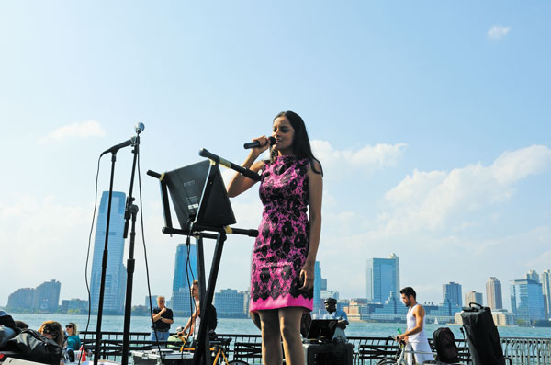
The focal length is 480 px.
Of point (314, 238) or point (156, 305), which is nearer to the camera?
point (314, 238)

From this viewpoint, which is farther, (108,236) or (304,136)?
(108,236)

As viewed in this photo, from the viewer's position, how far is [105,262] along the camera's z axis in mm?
2949

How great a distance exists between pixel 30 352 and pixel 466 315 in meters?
3.71

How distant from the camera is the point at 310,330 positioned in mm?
5316

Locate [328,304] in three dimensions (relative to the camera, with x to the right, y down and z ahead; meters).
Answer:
(0.81, 1.88, 7.43)

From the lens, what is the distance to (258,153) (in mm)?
2305

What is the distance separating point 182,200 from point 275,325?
0.72 m

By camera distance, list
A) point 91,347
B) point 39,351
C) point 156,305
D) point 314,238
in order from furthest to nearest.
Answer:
point 156,305 > point 91,347 > point 39,351 > point 314,238

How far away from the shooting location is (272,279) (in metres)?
2.18

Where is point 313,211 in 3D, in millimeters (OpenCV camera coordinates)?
(182, 136, 2301)

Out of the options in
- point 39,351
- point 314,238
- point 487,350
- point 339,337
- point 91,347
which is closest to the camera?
point 314,238

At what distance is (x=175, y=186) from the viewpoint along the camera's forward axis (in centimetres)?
202

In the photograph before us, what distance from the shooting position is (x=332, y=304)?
24.5 feet

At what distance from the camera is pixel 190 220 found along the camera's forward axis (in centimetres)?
193

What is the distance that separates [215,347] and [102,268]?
4.14 m

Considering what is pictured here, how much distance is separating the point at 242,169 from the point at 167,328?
7.24m

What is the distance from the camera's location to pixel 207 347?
1.88 metres

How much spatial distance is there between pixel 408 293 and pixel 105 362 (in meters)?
4.42

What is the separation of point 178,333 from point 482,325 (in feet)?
15.0

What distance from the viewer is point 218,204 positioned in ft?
6.12

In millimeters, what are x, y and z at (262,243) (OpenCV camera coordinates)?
(-63, 286, 2275)

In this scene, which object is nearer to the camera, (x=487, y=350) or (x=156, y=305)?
(x=487, y=350)
